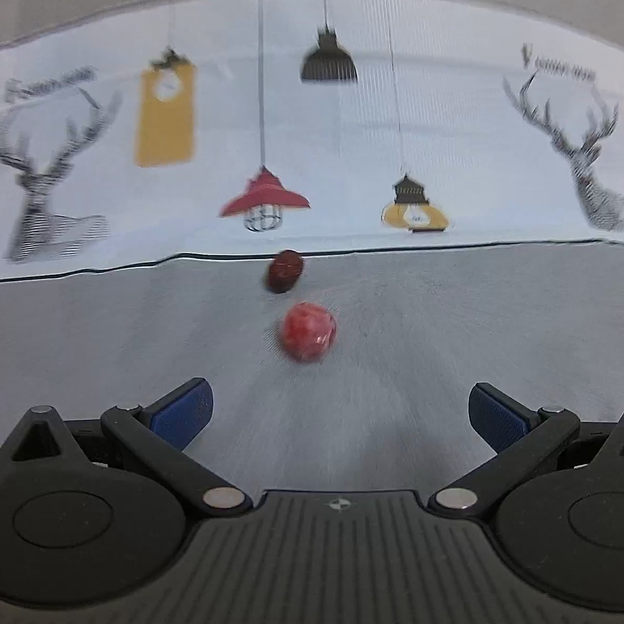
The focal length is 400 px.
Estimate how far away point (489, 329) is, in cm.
25.1
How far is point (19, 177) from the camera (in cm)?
32.4
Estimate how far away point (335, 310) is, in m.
0.262
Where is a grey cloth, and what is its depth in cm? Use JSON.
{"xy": [593, 329], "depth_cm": 25.3}
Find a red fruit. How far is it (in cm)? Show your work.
Location: (308, 329)
Edges: (298, 360), (317, 304)
Size in pixels = sqrt((317 - 298)**2 + (360 - 304)**2) = 59 px
Actual size ~ 3.4 cm
Depth = focal length * actual size / size in pixels = 400 * 3.4 / 59 = 23.1 cm
